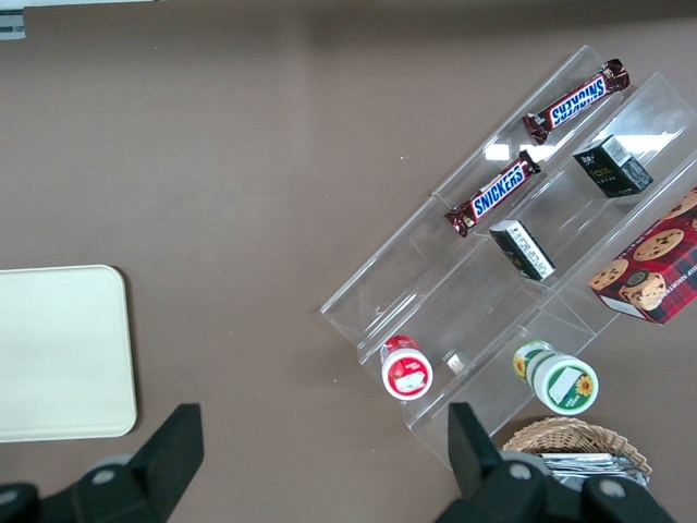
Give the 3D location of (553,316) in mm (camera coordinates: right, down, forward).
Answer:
(238, 70, 520)

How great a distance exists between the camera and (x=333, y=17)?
0.585m

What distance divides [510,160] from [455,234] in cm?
12.6

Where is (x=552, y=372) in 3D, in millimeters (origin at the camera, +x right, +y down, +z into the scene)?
(176, 102, 387)

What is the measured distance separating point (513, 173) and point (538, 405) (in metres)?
0.337

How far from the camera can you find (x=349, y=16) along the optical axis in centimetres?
58.5

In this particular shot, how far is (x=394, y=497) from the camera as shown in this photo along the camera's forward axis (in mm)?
639

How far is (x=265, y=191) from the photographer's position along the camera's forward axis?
601mm

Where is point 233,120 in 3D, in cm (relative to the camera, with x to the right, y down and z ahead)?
(-16.7, -18.9, 59.4)

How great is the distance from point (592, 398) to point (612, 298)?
0.350ft

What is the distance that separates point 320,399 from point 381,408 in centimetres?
8.9

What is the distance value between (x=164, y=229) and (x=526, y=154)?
19.17 inches

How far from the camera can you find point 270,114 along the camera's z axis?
594 millimetres

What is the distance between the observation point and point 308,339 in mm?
617

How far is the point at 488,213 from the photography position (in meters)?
0.553

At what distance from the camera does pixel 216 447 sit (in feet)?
2.089

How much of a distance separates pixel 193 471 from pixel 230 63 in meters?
0.571

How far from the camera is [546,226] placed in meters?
0.603
